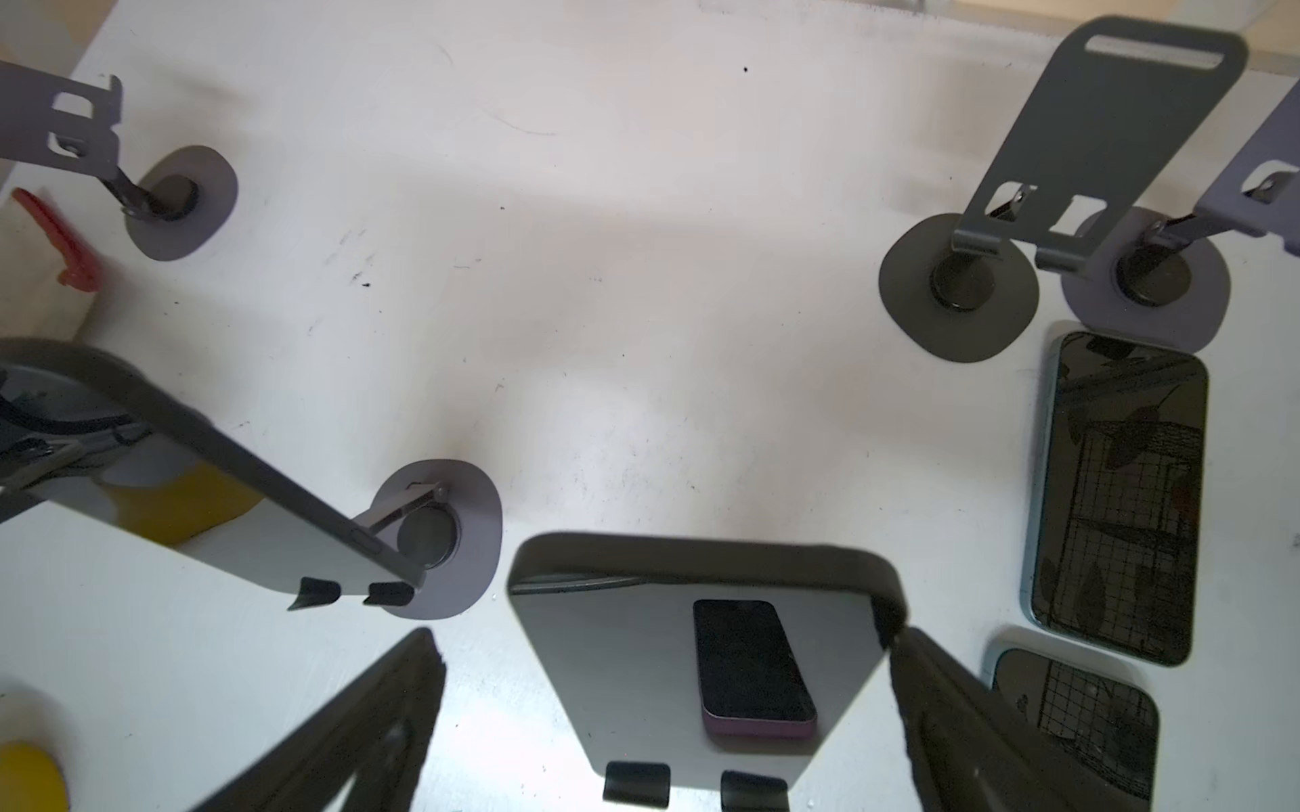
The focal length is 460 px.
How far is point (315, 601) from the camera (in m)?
0.20
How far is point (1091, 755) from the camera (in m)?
0.20
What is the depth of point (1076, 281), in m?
0.26
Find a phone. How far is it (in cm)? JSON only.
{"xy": [755, 700], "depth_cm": 10.8}
